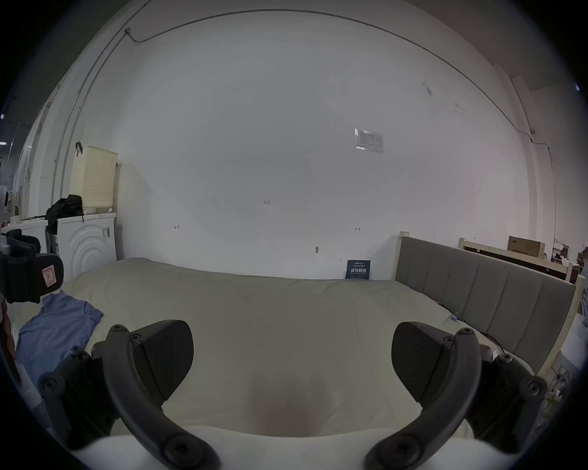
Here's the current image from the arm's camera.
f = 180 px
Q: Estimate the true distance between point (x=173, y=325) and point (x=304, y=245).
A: 1071 mm
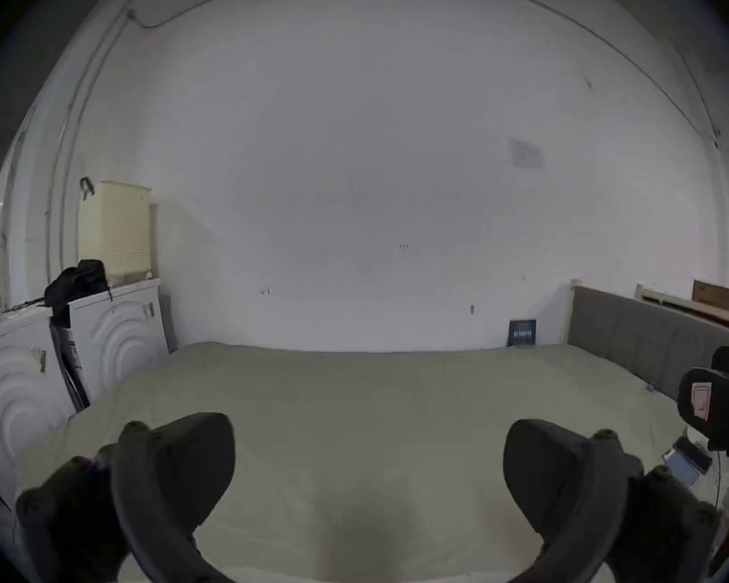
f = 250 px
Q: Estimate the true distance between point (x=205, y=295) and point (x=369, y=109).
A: 1202 mm
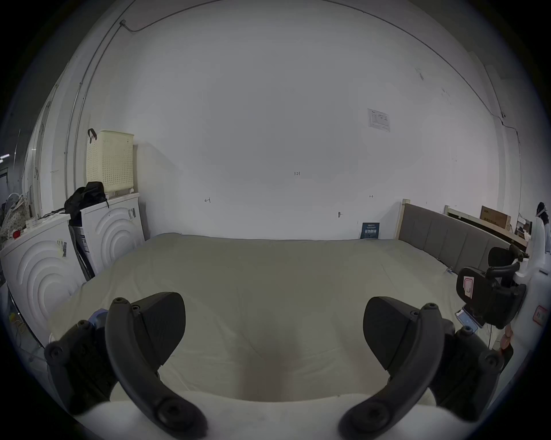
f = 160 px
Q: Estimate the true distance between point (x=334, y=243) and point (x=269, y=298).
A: 680 mm
